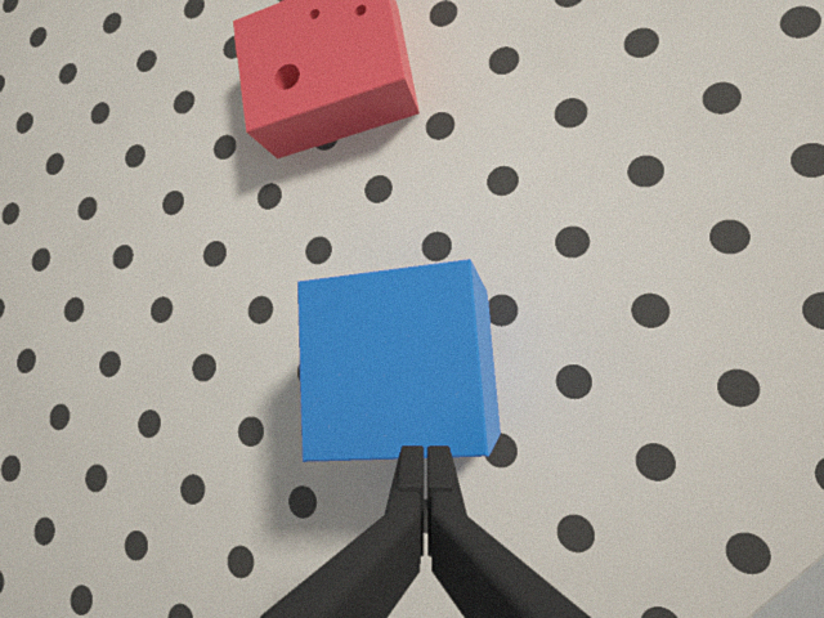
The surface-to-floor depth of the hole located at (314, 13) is 0.004 m.
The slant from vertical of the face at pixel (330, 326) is 90°.
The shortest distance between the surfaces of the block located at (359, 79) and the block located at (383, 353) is 0.088 m.
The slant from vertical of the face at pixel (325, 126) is 0°.
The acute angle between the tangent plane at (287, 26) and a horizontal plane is 0°.
